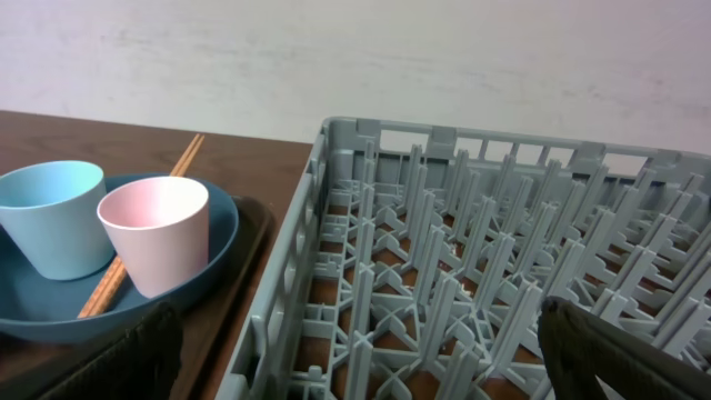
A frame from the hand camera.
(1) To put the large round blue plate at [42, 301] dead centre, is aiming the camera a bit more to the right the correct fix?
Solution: no
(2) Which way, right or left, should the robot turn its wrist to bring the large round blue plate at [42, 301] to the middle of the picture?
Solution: left
